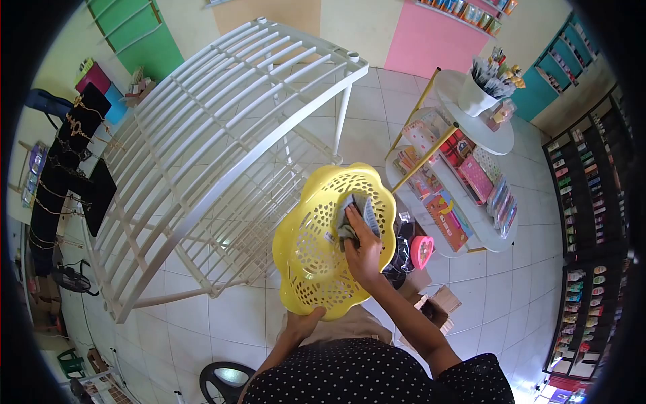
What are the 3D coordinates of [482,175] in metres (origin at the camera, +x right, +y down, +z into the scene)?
(0.510, -0.110, 0.521)

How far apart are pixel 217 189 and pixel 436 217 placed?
2.785 ft

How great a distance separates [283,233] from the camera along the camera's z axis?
9.26 inches

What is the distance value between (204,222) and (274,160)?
8.14 inches

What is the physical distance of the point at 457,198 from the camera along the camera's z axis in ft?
1.79

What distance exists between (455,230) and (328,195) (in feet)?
2.48

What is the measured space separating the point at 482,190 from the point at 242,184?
680 millimetres

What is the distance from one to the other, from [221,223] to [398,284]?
650 millimetres

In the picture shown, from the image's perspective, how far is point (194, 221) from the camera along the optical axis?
390 mm

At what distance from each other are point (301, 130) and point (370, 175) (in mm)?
211

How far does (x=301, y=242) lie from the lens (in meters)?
0.33

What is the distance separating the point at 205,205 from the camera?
1.310 feet

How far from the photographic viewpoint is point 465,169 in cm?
51.8

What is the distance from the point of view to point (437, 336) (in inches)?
10.60

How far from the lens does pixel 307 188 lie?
25.2 cm

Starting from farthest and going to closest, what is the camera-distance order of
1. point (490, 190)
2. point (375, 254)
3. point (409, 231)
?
point (409, 231) → point (490, 190) → point (375, 254)

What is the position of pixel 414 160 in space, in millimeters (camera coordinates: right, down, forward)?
(361, -195, 765)

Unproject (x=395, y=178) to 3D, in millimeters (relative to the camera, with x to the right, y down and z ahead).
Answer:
(303, -130, 840)

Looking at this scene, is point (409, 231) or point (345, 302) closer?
point (345, 302)

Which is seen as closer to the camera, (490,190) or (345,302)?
(345,302)

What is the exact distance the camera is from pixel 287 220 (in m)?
0.24

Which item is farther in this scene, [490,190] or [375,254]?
[490,190]

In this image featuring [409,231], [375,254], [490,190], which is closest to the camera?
[375,254]
